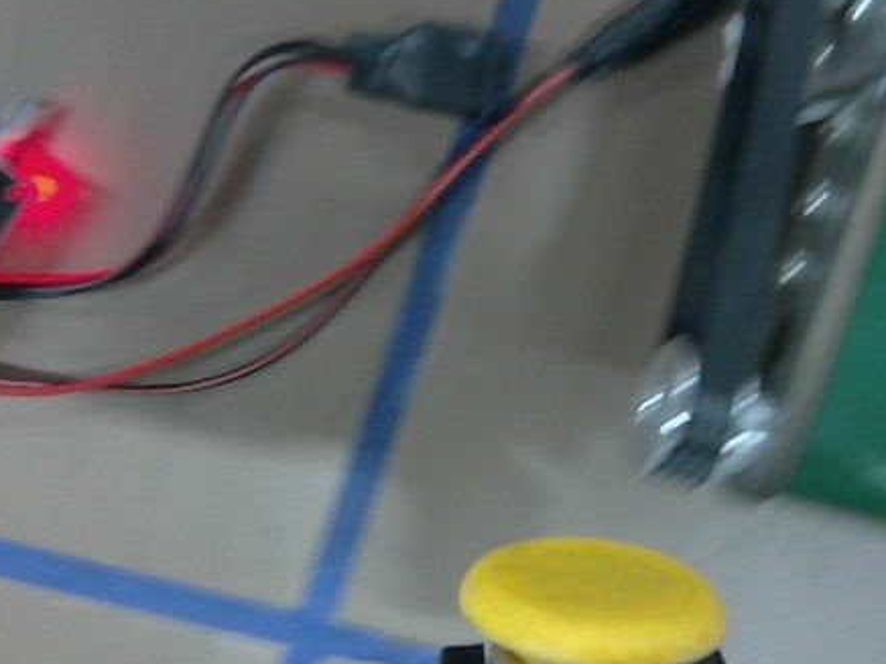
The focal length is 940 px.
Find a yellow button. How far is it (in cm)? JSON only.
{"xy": [600, 614], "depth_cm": 13.9}
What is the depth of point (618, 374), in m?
0.256
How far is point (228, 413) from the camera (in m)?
0.246
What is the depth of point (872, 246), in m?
0.184
